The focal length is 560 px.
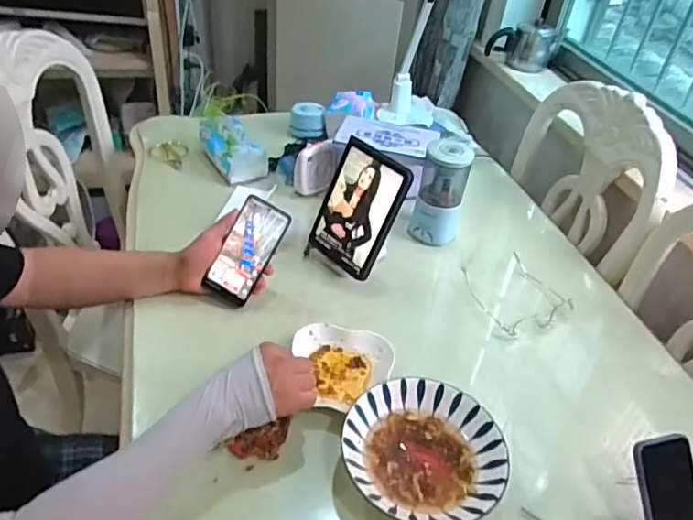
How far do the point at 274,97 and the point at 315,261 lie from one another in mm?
1023

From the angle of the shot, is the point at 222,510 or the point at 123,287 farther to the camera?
the point at 123,287

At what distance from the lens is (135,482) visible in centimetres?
53.2

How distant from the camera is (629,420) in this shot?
1.12 meters

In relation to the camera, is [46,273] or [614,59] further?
[614,59]

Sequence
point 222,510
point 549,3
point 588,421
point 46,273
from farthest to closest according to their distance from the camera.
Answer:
point 549,3 > point 588,421 > point 46,273 > point 222,510

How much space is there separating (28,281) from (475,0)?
3.846 feet

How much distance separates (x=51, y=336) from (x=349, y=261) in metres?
0.70

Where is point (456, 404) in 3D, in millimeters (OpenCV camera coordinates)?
(140, 184, 719)

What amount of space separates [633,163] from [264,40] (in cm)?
120.6

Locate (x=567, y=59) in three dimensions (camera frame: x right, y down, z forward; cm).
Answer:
(58.5, -53.3, 149.2)

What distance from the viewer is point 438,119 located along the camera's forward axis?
1394 mm

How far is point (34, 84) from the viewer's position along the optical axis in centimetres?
110.1

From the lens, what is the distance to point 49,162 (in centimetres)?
118.4

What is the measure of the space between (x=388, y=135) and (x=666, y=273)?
23.50 inches

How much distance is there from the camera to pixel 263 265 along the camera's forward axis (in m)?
0.86

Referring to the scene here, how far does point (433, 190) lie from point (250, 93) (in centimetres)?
108.2

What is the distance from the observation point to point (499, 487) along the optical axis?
63.0 cm

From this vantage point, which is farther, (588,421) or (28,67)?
(588,421)

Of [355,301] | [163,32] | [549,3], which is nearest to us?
[355,301]

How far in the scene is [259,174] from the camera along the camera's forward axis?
3.750 ft

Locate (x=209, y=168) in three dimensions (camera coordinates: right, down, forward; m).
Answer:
(-0.287, -0.190, 1.176)

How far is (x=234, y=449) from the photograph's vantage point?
0.69 metres
